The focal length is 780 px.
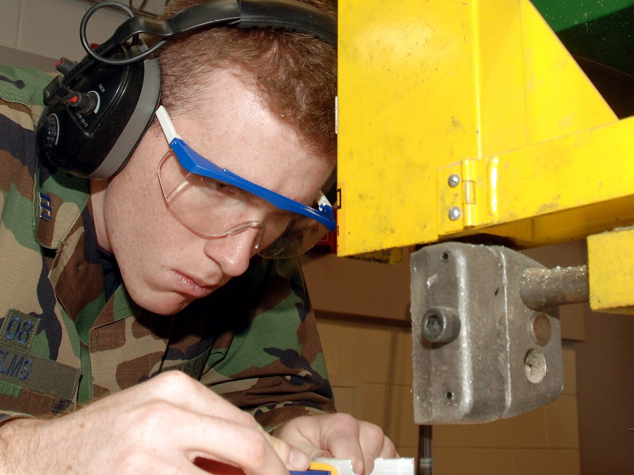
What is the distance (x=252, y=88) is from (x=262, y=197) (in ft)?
0.62

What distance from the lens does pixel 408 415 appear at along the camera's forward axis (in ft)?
10.2

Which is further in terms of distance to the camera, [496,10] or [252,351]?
[252,351]

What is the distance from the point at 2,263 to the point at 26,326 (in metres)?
0.12

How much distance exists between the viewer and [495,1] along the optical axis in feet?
2.64

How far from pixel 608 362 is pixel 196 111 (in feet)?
10.5

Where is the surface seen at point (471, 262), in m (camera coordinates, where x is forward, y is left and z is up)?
(0.74, -0.15, -0.02)

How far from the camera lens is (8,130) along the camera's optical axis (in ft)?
4.43

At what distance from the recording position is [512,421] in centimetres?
344

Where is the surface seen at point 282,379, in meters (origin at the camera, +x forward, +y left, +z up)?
(1.75, 0.08, -0.31)

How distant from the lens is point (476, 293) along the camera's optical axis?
2.40 ft

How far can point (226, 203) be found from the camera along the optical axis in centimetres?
134

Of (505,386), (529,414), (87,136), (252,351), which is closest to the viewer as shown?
(505,386)

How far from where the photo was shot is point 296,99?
4.24 ft

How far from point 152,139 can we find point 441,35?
26.5 inches

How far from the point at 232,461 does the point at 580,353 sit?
10.7ft

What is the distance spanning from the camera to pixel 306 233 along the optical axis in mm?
1523

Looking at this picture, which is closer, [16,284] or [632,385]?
[16,284]

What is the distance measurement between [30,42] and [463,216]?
2.31 metres

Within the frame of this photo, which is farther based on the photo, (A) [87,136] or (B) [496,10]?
(A) [87,136]

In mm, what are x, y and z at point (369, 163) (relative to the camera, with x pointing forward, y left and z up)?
(864, -58, 82)

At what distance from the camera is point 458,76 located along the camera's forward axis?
0.78m

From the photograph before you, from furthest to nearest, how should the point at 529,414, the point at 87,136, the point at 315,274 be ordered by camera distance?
1. the point at 529,414
2. the point at 315,274
3. the point at 87,136
